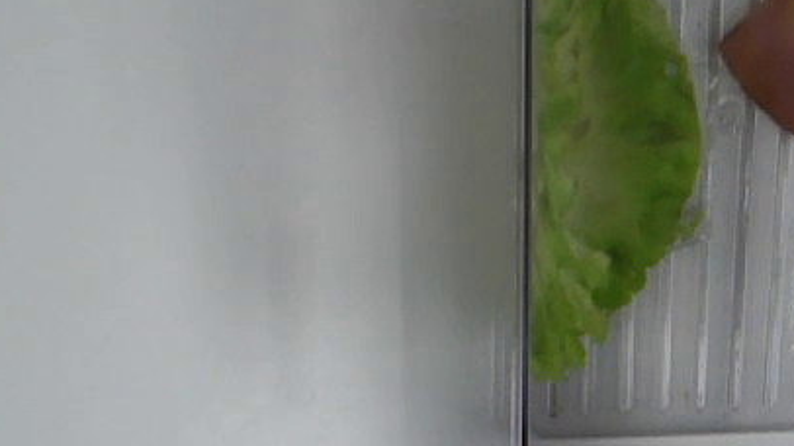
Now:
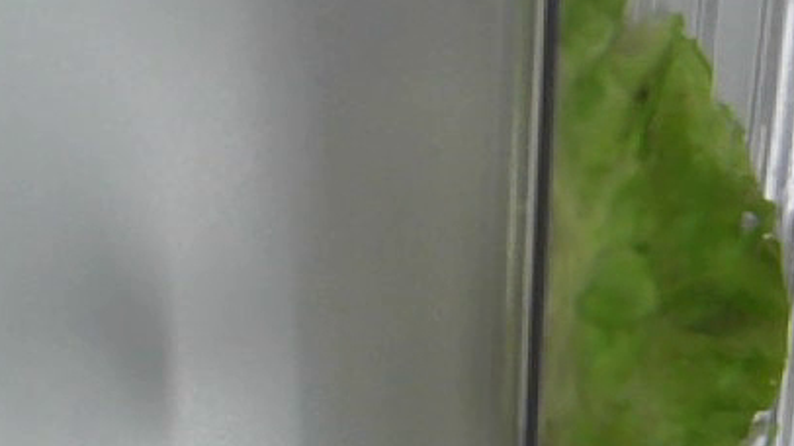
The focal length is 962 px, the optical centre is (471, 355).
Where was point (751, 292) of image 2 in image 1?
[676, 115]
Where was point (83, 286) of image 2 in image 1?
[264, 119]
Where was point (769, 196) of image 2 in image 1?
[683, 53]
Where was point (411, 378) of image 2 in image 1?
[462, 179]
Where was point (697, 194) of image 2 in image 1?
[635, 50]
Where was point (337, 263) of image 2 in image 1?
[415, 103]
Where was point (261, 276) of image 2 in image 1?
[369, 112]
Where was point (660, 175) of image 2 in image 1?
[611, 37]
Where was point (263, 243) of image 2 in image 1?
[370, 91]
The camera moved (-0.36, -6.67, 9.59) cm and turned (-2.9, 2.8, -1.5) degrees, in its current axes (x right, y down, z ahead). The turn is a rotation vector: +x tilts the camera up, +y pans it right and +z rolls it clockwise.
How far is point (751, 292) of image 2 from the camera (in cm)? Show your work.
In image 1: (676, 115)
Lens distortion: small
With the camera's turn undone = (676, 115) rotated by (2.9, -2.8, 1.5) degrees = (637, 70)
Parallax in y = 70 − 292 = -222 px
Pixels from centre = 70 − 355 = -285 px
Depth = (focal length × move down − pixels from centre × move ahead) ÷ parallax = (962 × (-6.67) − (-285) × 9.59) ÷ (-222) = (-6416.54 − (-2733.15)) ÷ (-222) = -3683.39 ÷ (-222) = 16.6 cm
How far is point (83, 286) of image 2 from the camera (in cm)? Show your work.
In image 1: (264, 119)
Lens distortion: small
With the camera's turn undone = (264, 119) rotated by (2.9, -2.8, 1.5) degrees = (218, 57)
Parallax in y = 57 − 286 = -229 px
Pixels from centre = 57 − 355 = -298 px
Depth = (focal length × move down − pixels from centre × move ahead) ÷ parallax = (962 × (-6.67) − (-298) × 9.59) ÷ (-229) = (-6416.54 − (-2857.82)) ÷ (-229) = -3558.72 ÷ (-229) = 15.5 cm
